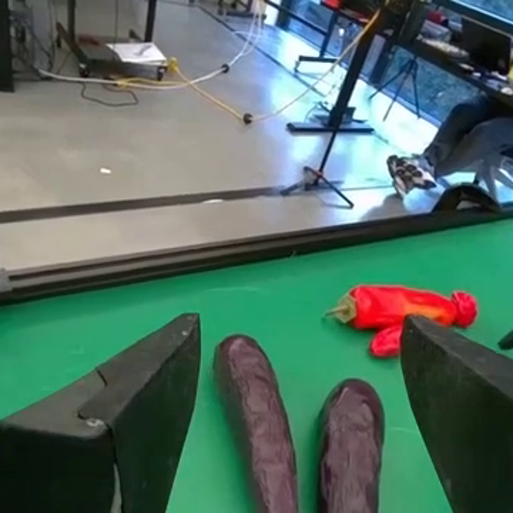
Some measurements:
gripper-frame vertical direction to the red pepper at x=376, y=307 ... down
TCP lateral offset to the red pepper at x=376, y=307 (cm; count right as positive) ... 10
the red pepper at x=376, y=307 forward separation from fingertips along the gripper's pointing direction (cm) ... 27
